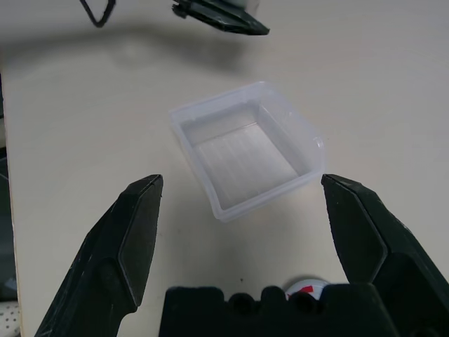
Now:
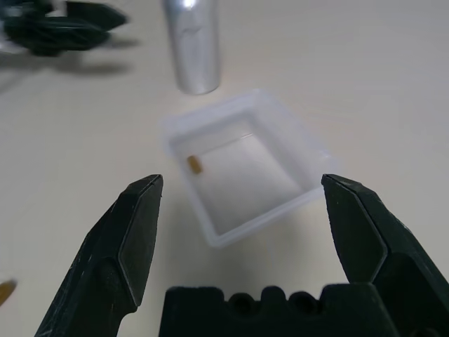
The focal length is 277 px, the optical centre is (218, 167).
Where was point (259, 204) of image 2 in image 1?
[260, 185]
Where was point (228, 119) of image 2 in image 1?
[234, 108]
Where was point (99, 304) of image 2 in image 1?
on the gripper
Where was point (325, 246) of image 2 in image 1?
[317, 222]
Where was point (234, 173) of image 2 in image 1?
[238, 157]
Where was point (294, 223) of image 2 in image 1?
[290, 202]
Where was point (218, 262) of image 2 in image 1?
[223, 233]
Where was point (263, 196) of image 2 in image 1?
[264, 178]
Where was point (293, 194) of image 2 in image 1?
[290, 177]
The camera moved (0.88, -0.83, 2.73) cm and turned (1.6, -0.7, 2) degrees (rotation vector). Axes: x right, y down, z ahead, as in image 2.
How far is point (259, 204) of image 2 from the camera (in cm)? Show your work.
In image 1: (260, 185)
Lens distortion: small
Corrected for the turn = (260, 185) rotated by (-1.6, 0.7, -2) degrees = (264, 191)
Disparity in y = 191 − 204 = -13 px
Pixels from centre = 191 − 167 = 24 px
Depth = (focal length × move down − pixels from centre × move ahead) ÷ disparity = (277 × (-0.83) − 24 × 2.73) ÷ (-13) = (-229.91 − 65.52) ÷ (-13) = -295.43 ÷ (-13) = 22.7 cm
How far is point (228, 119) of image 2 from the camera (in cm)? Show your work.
In image 1: (234, 108)
Lens distortion: small
Corrected for the turn = (234, 108) rotated by (-1.6, 0.7, -2) degrees = (235, 115)
Disparity in x = 235 − 228 = 7 px, too small to triangulate
Depth by eye ≈ 26.7 cm
